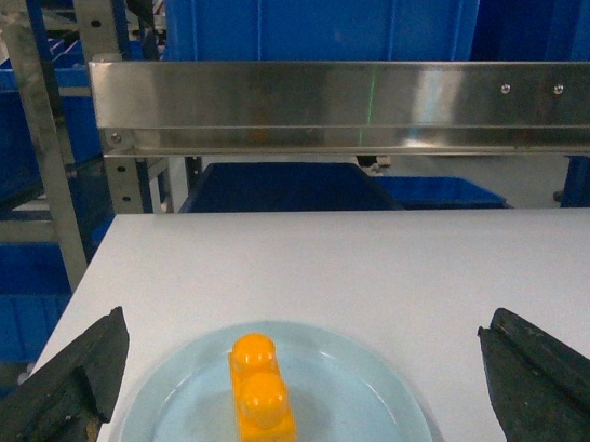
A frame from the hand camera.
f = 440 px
To avoid the pale blue plate seen at (362,431), the gripper should sidestep left.
The orange-yellow studded block seen at (267,429), when compared with the pale blue plate seen at (362,431) in the photo, sits on the left.
Gripper direction (vertical, image) to get closer to the orange-yellow studded block seen at (267,429): down.
